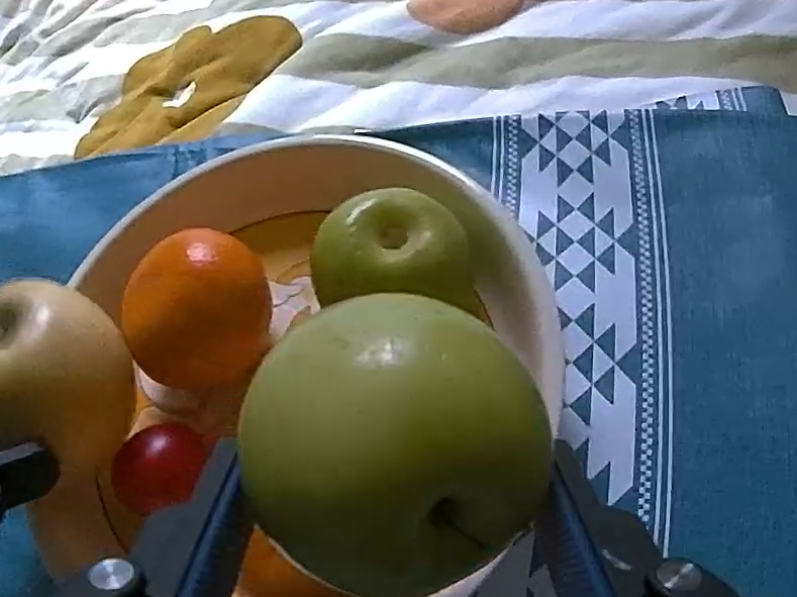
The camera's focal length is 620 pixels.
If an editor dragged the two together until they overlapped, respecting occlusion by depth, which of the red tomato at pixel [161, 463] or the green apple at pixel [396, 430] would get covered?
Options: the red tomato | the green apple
the red tomato

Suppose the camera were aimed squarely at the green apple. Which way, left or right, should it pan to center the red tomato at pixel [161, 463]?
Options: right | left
left

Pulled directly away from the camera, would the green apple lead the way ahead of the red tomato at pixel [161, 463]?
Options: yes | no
no

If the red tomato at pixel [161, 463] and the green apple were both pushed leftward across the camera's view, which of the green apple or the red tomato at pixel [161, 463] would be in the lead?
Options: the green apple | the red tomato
the red tomato

